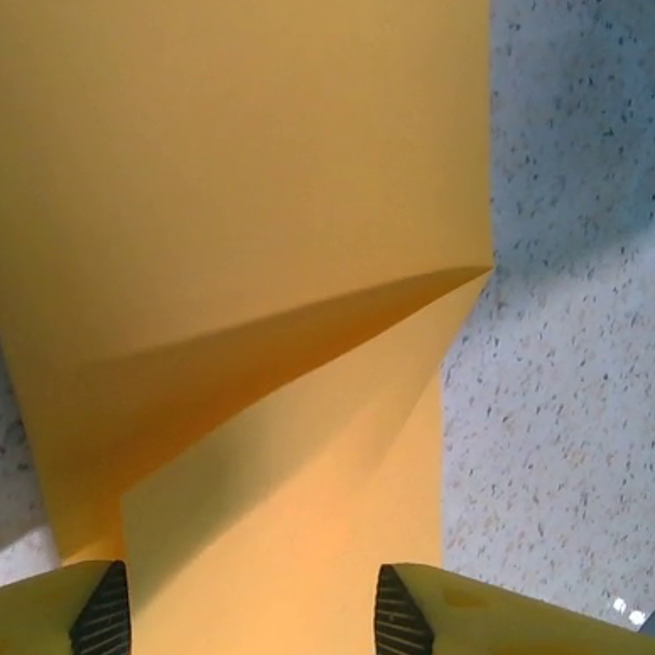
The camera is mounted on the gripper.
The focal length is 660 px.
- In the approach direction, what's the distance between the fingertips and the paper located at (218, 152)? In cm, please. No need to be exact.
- roughly 4 cm
